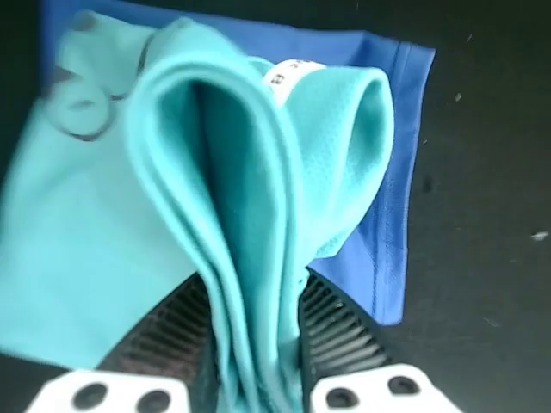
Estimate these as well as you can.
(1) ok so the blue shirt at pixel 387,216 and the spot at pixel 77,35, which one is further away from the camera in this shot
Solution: The blue shirt at pixel 387,216.
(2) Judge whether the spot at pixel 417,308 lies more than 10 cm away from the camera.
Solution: Yes.
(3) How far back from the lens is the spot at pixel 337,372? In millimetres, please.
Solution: 82 mm.
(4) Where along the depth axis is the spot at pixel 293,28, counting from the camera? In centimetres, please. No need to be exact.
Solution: 22 cm.
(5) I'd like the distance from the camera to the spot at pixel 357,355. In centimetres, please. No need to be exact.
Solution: 9 cm.
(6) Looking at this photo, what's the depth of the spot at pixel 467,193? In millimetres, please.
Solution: 254 mm.
